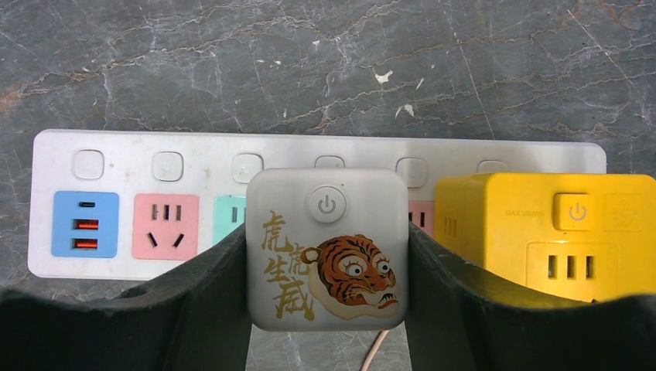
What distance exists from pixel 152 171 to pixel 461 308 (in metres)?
0.166

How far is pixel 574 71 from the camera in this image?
201mm

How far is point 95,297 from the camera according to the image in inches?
7.90

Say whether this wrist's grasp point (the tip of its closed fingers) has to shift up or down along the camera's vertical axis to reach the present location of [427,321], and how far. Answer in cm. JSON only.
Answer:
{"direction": "down", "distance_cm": 2.3}

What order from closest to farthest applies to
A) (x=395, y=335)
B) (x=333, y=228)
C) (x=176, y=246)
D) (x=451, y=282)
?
1. (x=451, y=282)
2. (x=333, y=228)
3. (x=176, y=246)
4. (x=395, y=335)

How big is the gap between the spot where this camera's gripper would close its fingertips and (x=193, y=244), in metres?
0.073

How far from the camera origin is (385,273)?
11.0cm

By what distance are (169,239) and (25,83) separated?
144mm

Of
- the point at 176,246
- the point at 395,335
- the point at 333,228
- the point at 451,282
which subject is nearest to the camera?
the point at 451,282

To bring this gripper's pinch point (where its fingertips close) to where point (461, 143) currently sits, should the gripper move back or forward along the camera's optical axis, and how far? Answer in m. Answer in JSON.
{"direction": "forward", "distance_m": 0.021}

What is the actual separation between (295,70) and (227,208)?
9.3 centimetres

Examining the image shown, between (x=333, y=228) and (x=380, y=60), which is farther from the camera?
(x=380, y=60)

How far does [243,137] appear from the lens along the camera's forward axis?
6.80 inches

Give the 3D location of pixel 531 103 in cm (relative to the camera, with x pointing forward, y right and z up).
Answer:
(20.0, 12.0, 5.0)

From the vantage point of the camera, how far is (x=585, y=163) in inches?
6.62

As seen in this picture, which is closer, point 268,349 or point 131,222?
point 131,222

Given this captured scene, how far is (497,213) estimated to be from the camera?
110mm

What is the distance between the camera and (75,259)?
17.9 centimetres

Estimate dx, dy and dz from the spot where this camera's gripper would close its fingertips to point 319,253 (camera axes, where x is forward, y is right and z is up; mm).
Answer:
(-40, -3, -3)

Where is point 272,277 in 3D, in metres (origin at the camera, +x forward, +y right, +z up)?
(0.109, -0.020, -0.030)

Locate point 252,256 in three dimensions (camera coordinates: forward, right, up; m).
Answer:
(0.110, -0.027, -0.023)

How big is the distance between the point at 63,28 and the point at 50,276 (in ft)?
0.492

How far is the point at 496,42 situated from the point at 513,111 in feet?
0.142

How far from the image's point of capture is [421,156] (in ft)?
0.558

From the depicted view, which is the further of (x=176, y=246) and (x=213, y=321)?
(x=176, y=246)

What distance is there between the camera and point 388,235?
0.111 metres

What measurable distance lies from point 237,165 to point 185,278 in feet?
0.307
